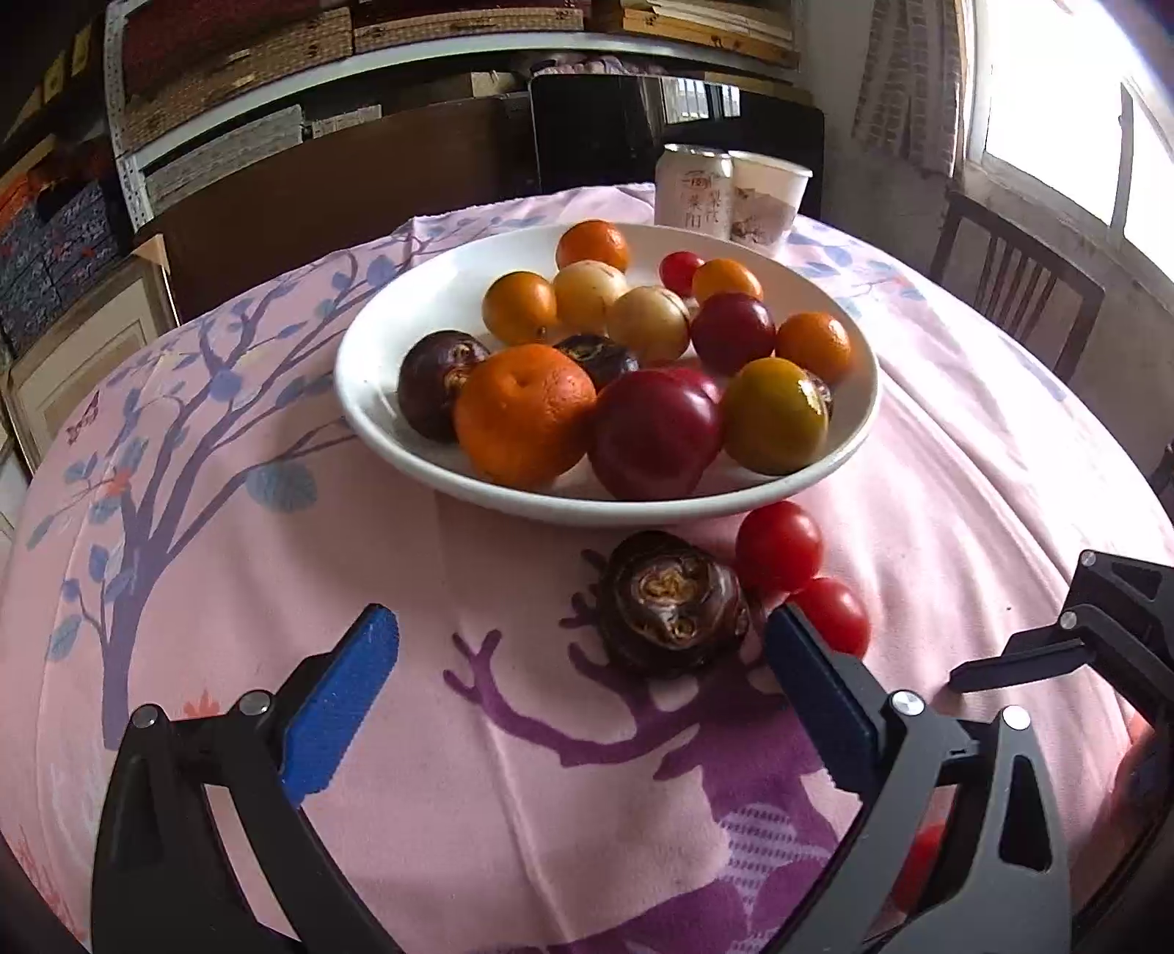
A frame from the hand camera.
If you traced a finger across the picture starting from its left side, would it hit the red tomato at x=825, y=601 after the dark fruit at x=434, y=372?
yes
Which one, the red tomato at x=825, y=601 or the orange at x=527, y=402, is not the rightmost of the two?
the orange
